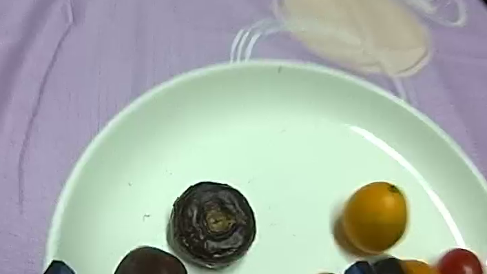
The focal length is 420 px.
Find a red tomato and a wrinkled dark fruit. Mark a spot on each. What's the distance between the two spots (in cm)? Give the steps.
Red tomato: at (461, 270), depth ≈ 19.0 cm
Wrinkled dark fruit: at (213, 227), depth ≈ 19.0 cm
Offset across the image ≈ 13.6 cm
Depth offset = 19.0 - 19.0 = 0.0 cm
Straight-line distance = sqrt(offset across the image^2 + depth offset^2) = sqrt(13.6^2 + 0.0^2) = 13.6 cm
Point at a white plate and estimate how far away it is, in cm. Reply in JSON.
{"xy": [297, 137], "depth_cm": 25.3}
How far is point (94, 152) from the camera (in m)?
0.194
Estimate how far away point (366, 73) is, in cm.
31.9
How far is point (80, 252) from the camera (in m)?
0.174
